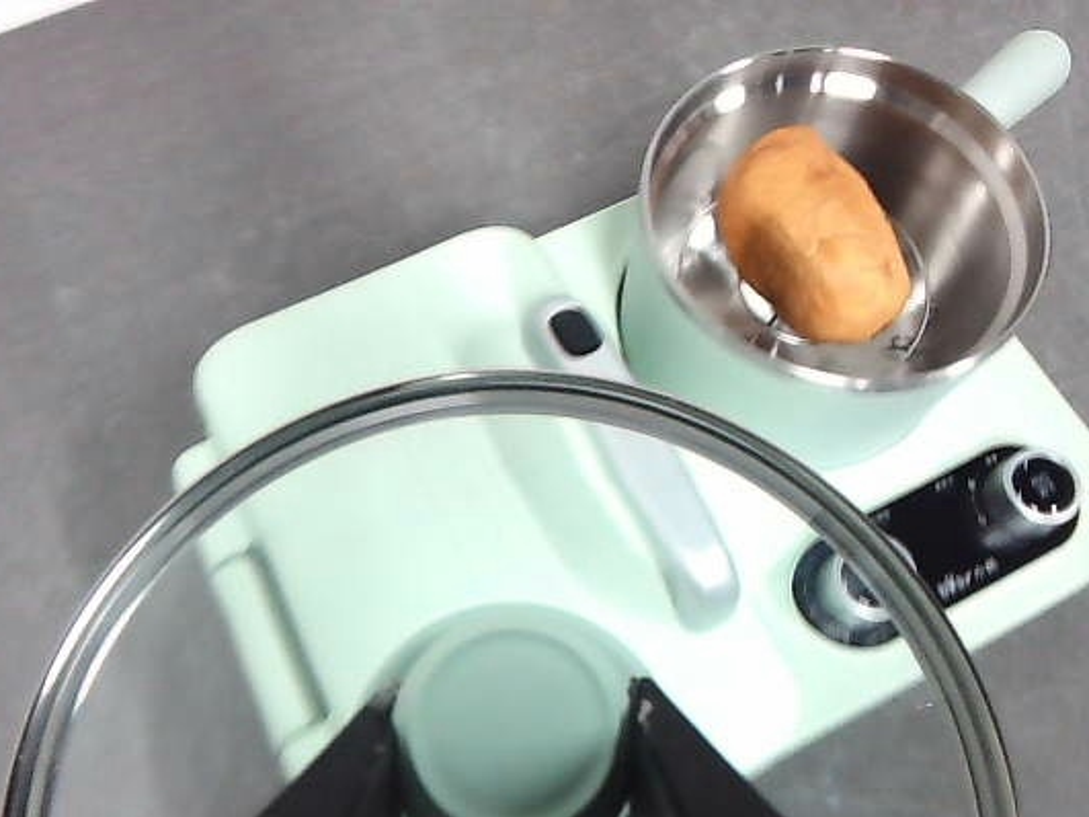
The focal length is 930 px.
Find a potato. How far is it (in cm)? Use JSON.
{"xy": [811, 230], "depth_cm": 35.9}
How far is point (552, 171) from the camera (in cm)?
54.0
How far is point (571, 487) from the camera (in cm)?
37.4
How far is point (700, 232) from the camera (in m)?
0.387
